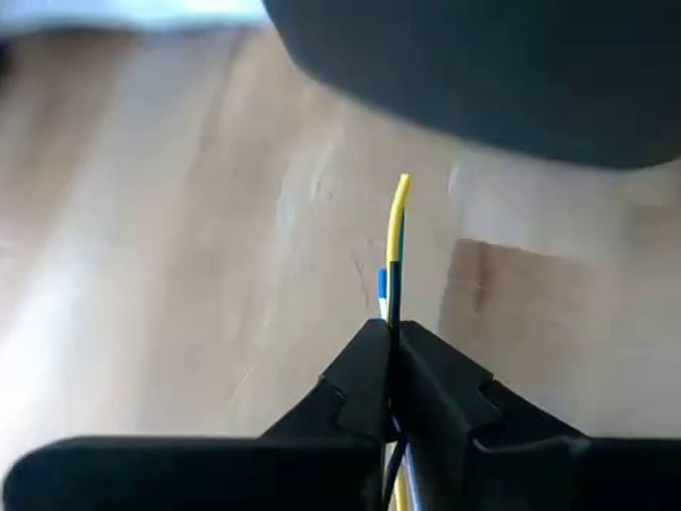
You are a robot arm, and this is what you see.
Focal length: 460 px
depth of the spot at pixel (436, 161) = 5.6 inches.
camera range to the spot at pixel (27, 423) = 5.5 inches.
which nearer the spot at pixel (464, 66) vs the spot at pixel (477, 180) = The spot at pixel (464, 66).
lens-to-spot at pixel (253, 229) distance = 5.7 inches.
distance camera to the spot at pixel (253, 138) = 6.1 inches.
